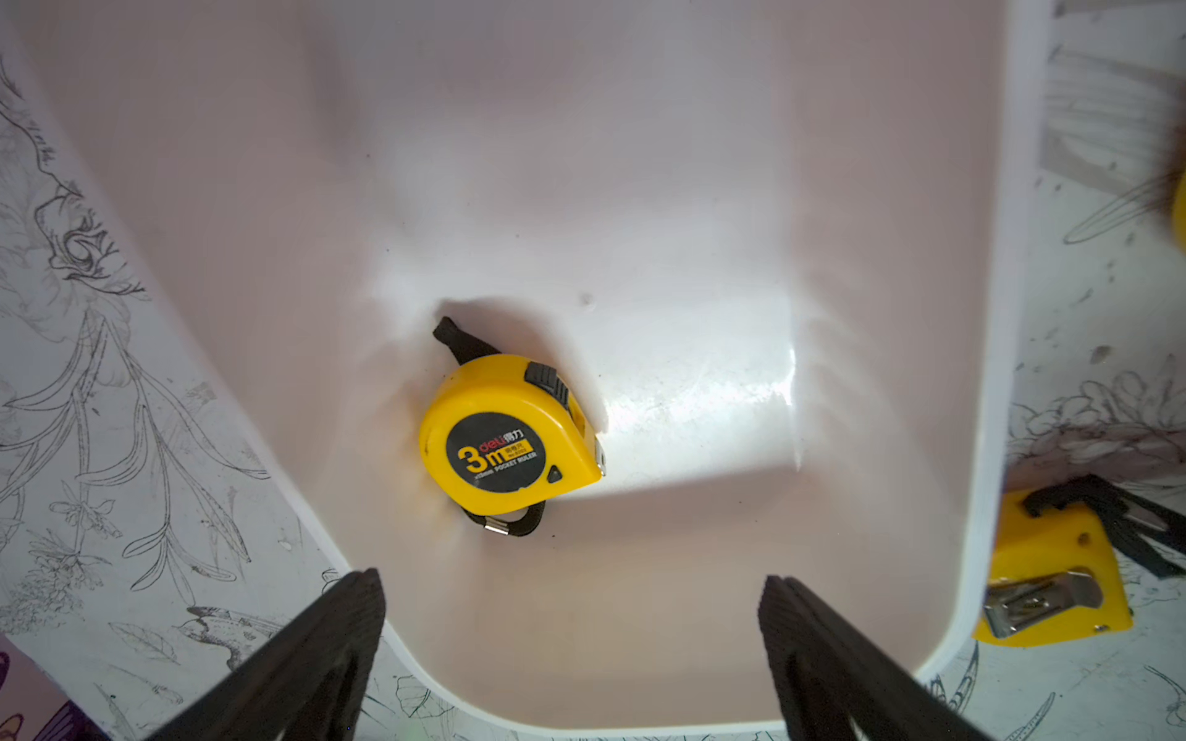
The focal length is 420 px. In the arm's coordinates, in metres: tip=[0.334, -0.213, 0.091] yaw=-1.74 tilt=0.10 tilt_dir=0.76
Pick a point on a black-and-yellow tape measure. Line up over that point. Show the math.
Black-and-yellow tape measure: at (508, 441)
Spot straight below the gripper: (591, 455)
Error right in the picture ≈ -0.027 m
Error up in the picture ≈ 0.005 m
Picture right, in the arm's axes = (cos(yaw), sin(yaw)) = (cos(-1.74), sin(-1.74)) = (-0.168, -0.986)
Picture up, in the arm's axes = (-sin(yaw), cos(yaw)) = (0.986, -0.168)
Move = error right × picture right + error up × picture up = -0.027 × (-0.168, -0.986) + 0.005 × (0.986, -0.168) = (0.009, 0.026) m
Target = tip + move = (0.334, -0.213) + (0.009, 0.026) = (0.343, -0.187) m
Distance to move = √(0.009² + 0.026²) = 0.028 m
Already lined up (within 0.02 m)? 0.028 ≥ 0.02, so no
